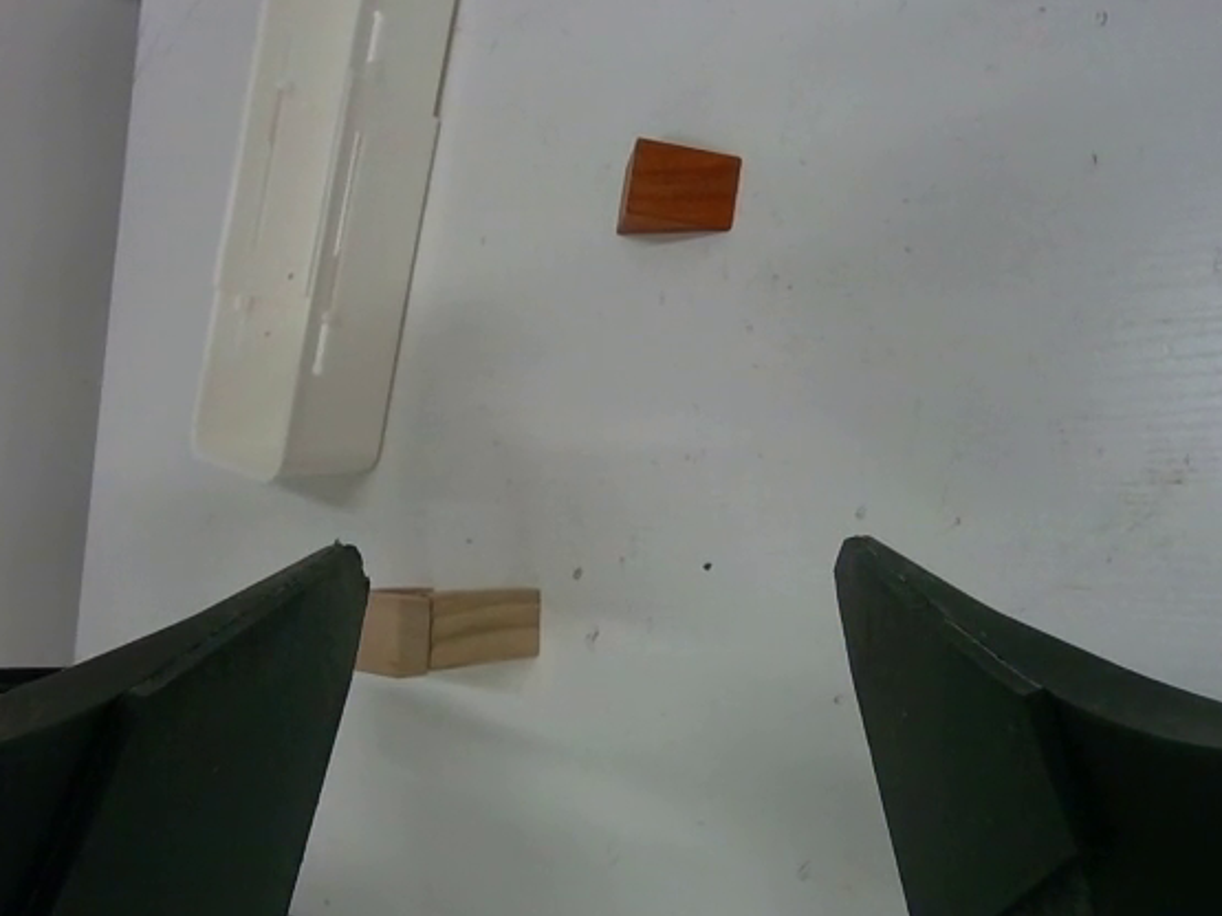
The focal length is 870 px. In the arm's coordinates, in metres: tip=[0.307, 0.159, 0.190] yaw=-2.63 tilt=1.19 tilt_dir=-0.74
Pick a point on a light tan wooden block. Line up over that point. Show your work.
Light tan wooden block: pixel (476, 626)
Where the gripper would land: (943, 585)
Gap right in the image ≈ -0.176 m
Gap up in the image ≈ -0.010 m
Image right, in the arm's axes = (cos(yaw), sin(yaw)) = (cos(-2.63), sin(-2.63)) = (-0.872, -0.490)
Image up, in the arm's axes = (-sin(yaw), cos(yaw)) = (0.490, -0.872)
Move = gap right * image right + gap up * image up = -0.176 * (-0.872, -0.490) + (-0.010) * (0.490, -0.872) = (0.149, 0.095) m
Goal = tip + move = (0.307, 0.159) + (0.149, 0.095) = (0.456, 0.254) m
Distance to move = sqrt(0.149^2 + 0.095^2) = 0.177 m
Lined up to begin with (within 0.02 m)? 0.177 >= 0.02, so no
